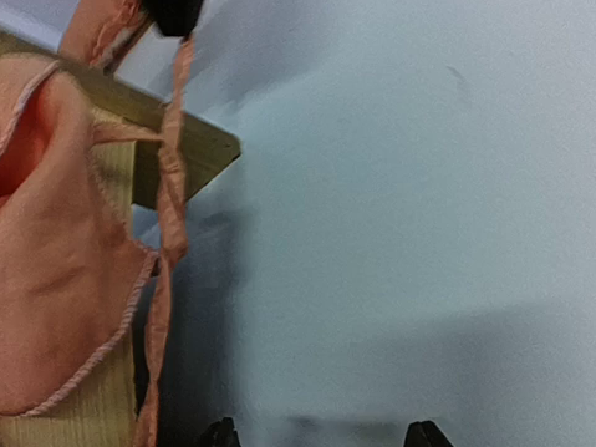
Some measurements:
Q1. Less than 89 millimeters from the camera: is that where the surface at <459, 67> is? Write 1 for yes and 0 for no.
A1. 0

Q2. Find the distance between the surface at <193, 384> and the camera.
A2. 181 millimeters

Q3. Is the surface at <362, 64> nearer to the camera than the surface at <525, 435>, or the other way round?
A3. the surface at <525, 435>

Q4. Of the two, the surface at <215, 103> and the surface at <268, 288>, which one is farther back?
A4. the surface at <215, 103>

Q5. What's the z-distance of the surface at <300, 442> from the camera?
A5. 132 millimeters

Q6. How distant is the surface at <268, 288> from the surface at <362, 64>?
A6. 97 millimeters

